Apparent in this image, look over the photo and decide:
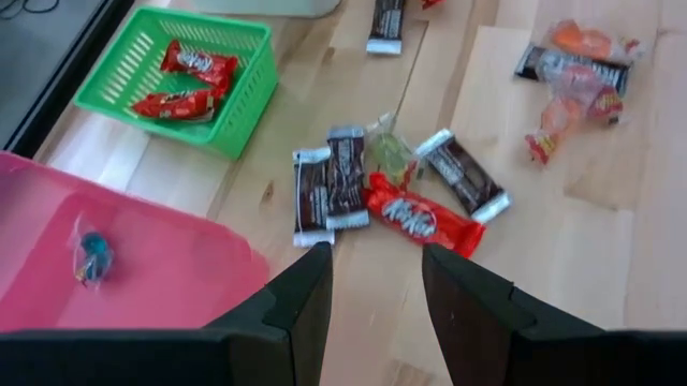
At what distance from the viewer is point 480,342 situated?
7.0 cm

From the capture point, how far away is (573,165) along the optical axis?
0.811 feet

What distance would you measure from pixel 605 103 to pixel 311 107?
0.227 meters

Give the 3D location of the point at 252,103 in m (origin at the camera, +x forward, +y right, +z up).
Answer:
(0.294, -0.079, 0.078)

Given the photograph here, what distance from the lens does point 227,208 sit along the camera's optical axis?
29.3 centimetres

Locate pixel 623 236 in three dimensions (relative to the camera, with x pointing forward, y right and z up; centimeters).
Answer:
(22.5, 18.1, -2.6)

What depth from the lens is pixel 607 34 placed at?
0.277 metres

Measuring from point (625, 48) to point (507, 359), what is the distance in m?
0.313

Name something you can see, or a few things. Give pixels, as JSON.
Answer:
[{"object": "orange-and-clear packet", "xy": [573, 78]}]

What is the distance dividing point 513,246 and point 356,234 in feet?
0.359

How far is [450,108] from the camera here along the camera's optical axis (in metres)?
0.283

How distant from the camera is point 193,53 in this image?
12.91 inches

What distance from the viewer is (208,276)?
0.275 meters

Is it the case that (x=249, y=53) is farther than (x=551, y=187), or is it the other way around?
(x=249, y=53)

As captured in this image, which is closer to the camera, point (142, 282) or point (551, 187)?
point (551, 187)

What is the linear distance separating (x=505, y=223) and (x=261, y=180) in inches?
7.63

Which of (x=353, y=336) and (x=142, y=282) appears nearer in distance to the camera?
(x=353, y=336)

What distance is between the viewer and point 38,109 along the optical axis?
1.177 ft
